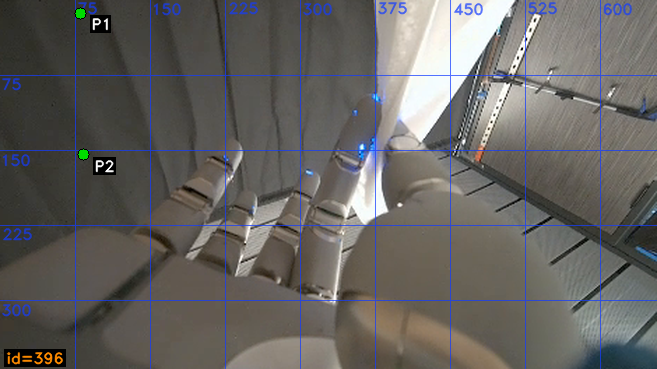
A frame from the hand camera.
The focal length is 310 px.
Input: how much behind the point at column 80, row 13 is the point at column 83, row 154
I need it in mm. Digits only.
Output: 79
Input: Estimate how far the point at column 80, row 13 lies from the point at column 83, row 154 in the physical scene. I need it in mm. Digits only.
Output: 214
